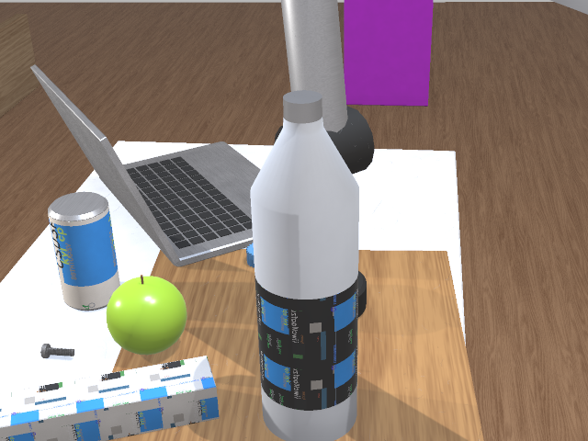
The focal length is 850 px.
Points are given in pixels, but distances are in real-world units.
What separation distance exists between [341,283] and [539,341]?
1585 millimetres

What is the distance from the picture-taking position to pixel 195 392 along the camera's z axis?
768 mm

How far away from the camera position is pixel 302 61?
80.5cm

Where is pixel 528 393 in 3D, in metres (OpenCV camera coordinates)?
(0.538, 0.398, 1.970)

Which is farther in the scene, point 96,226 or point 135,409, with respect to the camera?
point 96,226

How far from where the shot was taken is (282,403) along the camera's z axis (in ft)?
2.44

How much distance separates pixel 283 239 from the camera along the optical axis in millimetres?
662

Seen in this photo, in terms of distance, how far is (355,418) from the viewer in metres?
0.78

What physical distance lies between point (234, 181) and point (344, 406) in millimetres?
530

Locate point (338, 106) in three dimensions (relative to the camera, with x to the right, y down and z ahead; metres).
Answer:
(0.043, -0.111, 0.826)

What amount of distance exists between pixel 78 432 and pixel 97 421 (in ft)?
0.07

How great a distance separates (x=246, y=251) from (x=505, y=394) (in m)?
1.14

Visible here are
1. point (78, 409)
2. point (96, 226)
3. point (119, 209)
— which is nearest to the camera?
point (78, 409)

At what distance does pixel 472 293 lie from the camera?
2.34m

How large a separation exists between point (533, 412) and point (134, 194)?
4.190 feet

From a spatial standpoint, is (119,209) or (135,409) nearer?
(135,409)

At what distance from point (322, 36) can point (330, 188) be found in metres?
0.21

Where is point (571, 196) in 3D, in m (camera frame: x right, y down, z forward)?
(0.916, -0.081, 2.844)

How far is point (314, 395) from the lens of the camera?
0.73m

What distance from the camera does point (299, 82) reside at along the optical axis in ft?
2.68

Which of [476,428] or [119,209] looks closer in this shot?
[476,428]

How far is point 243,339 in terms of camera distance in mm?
900

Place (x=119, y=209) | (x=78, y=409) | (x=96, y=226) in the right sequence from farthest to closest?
(x=119, y=209) > (x=96, y=226) > (x=78, y=409)
